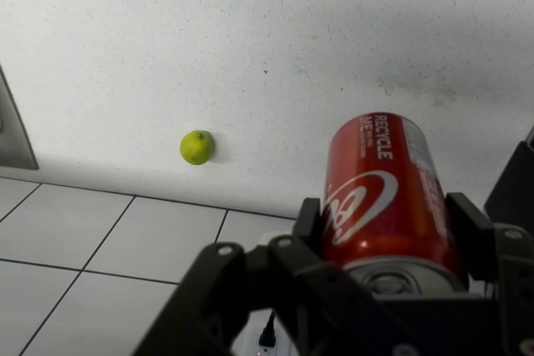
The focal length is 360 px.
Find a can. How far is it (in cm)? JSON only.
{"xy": [388, 238], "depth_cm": 12.5}
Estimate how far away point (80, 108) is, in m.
0.670
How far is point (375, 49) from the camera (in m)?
0.574
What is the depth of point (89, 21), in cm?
57.6
